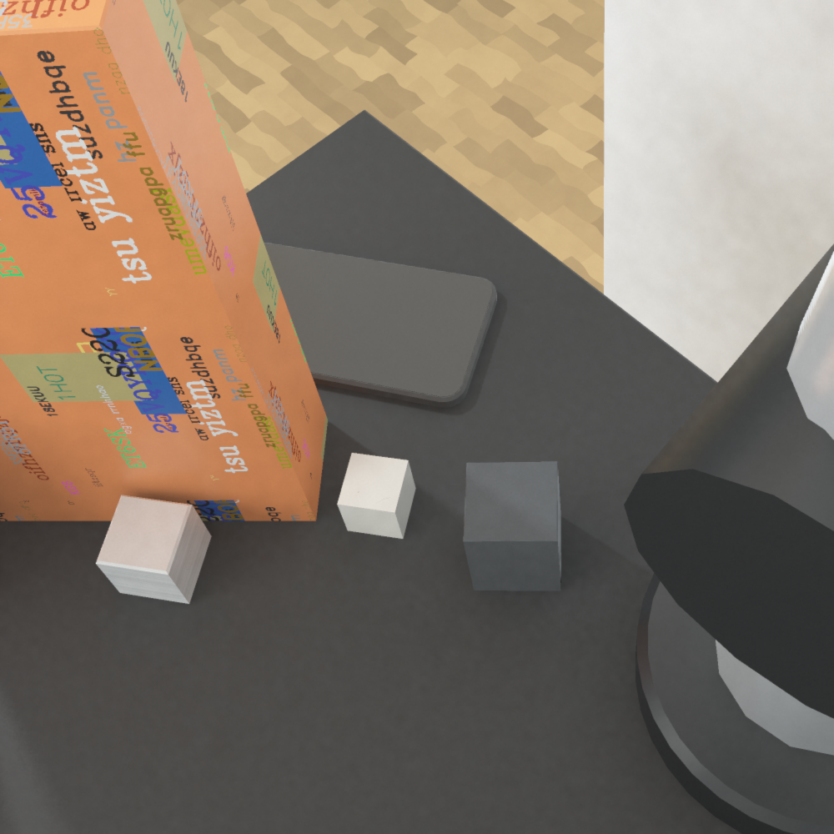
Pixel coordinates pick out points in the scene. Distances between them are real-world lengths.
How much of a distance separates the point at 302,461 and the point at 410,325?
10.4 centimetres

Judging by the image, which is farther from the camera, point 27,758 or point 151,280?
point 27,758

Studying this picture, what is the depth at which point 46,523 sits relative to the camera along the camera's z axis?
1.908 feet

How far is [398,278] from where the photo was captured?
621 mm

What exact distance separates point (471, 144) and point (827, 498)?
1.62 m

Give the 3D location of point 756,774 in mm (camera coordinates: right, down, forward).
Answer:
(123, 130, 446)

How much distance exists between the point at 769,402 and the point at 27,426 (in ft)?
1.04

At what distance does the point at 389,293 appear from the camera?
61.7 cm

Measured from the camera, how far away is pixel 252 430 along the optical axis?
1.628 feet

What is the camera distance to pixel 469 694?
512mm

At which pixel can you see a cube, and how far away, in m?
(154,549), 0.528 m

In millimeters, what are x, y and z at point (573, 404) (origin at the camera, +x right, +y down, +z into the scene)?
(74, -6, 579)

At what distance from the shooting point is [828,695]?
1.141 ft

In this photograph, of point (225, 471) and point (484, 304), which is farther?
point (484, 304)

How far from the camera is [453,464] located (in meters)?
0.57

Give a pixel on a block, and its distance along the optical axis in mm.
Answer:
(377,495), 537 mm

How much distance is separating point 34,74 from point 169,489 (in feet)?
0.80

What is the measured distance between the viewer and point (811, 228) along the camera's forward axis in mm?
789
